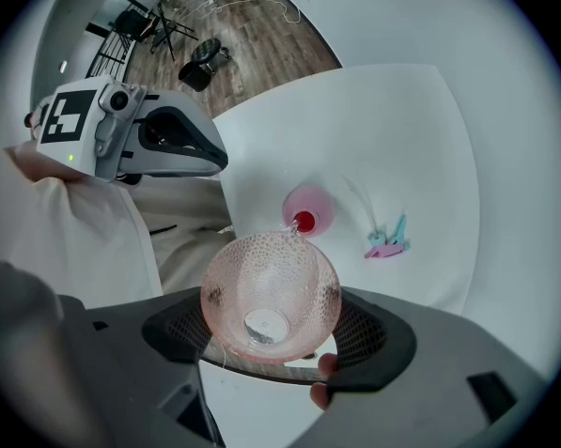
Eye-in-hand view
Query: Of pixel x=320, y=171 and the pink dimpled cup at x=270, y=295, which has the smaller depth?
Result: the pink dimpled cup at x=270, y=295
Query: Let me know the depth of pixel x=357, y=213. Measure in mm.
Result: 255mm
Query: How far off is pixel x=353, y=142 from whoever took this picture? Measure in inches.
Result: 9.1in
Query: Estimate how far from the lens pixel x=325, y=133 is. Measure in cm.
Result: 24.1cm
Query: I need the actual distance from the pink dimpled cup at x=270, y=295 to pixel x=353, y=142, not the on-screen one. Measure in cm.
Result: 28.7cm
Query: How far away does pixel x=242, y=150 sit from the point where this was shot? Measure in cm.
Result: 28.9cm
